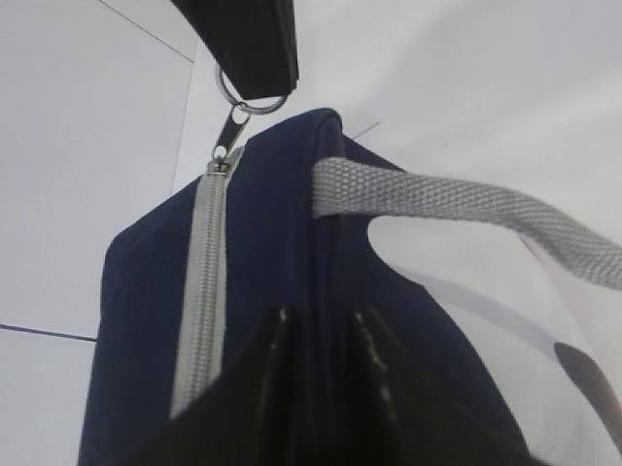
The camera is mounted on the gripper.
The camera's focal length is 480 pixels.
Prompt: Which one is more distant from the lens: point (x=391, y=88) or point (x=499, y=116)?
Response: point (x=391, y=88)

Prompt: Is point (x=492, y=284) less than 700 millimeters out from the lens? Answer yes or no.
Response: yes

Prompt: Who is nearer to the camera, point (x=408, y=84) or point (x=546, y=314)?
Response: point (x=546, y=314)

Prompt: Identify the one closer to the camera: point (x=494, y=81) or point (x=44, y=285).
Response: point (x=494, y=81)

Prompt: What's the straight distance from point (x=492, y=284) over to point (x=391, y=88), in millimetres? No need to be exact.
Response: about 195 millimeters

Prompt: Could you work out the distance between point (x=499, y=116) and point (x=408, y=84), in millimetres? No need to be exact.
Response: about 92 millimeters

